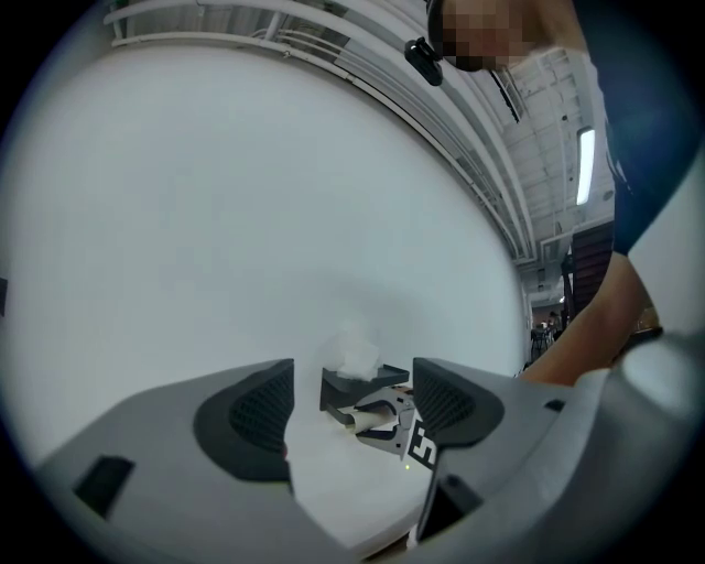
(1) What's the camera's distance to the surface at x=358, y=280? Report lengths in m.
Solution: 0.408 metres
(2) Kindly provide the distance between the surface at x=318, y=410 and the surface at x=358, y=280. Report lengths in m.
Solution: 0.309 metres
(3) Between the surface at x=240, y=297 and the surface at x=440, y=238, what's the distance? Report lengths in m.
Solution: 0.785 metres
(4) How far does the camera sit from the surface at x=240, y=297? Report lengths in m.
Solution: 0.262 metres
(5) So is the surface at x=488, y=176 further from the camera than 0.7 metres, would you say?
Solution: yes
(6) I'd like to know which is nearer the camera: the surface at x=348, y=350 or the surface at x=440, y=238.
Solution: the surface at x=348, y=350
(7) How far off is the surface at x=348, y=350 from the surface at x=401, y=216? Report lengths in m.
Solution: 0.483 metres
